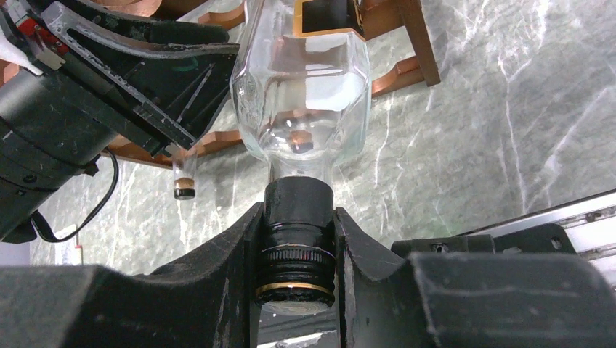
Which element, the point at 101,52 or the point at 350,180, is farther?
the point at 350,180

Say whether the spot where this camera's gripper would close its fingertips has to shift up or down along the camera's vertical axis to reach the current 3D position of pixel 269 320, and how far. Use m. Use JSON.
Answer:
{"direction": "down", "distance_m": 0.173}

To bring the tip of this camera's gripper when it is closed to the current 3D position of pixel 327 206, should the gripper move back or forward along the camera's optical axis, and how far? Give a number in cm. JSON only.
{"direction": "back", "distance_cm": 2.2}

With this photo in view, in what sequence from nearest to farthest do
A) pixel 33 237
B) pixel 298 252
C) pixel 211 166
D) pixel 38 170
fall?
pixel 298 252
pixel 38 170
pixel 33 237
pixel 211 166

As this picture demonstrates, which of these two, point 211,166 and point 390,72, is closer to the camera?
point 390,72

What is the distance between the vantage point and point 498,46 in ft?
1.084

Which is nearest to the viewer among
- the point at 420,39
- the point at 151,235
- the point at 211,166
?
the point at 420,39

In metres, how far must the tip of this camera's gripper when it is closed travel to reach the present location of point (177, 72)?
0.116

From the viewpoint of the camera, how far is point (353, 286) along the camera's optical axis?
73mm

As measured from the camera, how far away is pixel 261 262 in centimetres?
11.5

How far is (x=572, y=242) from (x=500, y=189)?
0.238 feet

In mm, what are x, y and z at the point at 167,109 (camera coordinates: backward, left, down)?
(-194, 90, -39)

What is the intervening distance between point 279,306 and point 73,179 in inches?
30.62

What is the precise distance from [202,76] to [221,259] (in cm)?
15.5

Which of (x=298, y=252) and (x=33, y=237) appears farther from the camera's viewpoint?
(x=33, y=237)

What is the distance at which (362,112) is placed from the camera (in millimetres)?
143

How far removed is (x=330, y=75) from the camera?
0.450 ft

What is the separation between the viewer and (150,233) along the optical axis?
54.2 cm

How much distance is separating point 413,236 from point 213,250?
0.955ft

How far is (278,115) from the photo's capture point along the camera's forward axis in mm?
133

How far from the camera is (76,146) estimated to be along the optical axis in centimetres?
17.8

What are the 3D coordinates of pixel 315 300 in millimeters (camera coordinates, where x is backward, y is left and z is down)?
(-110, -1, 45)

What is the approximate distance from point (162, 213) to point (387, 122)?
1.322 feet

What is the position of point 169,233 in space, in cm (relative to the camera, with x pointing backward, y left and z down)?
(-52.0, 23.9, 10.1)

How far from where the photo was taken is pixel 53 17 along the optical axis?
14.0 centimetres

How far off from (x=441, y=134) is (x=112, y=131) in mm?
304

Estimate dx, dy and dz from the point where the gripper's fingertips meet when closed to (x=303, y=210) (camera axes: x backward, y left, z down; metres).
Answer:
(0.030, -0.002, -0.004)
